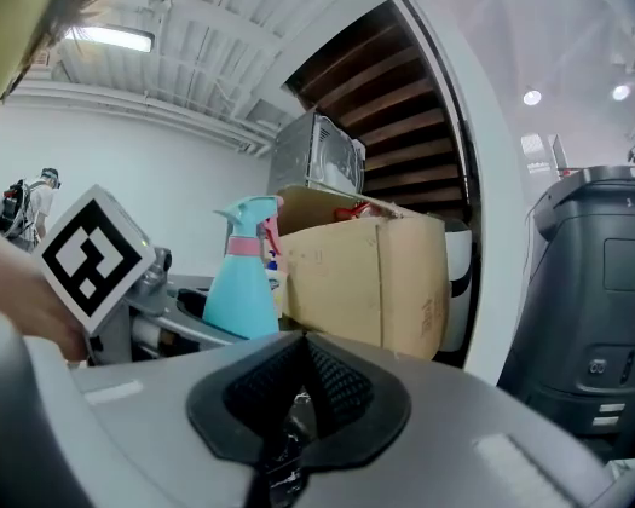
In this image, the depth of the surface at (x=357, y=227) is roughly 34cm.
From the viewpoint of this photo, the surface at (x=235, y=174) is 245cm away.
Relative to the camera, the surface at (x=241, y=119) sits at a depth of 179cm.
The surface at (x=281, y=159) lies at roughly 118cm from the camera.
